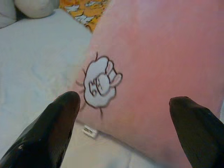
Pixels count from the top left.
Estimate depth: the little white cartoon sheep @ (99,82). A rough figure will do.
0.22 m.
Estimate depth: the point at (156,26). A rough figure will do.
0.23 m.
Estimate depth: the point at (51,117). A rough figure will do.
0.07 m.
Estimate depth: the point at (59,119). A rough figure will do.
0.07 m.
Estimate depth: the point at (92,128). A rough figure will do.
0.28 m.
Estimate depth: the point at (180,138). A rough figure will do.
0.09 m.
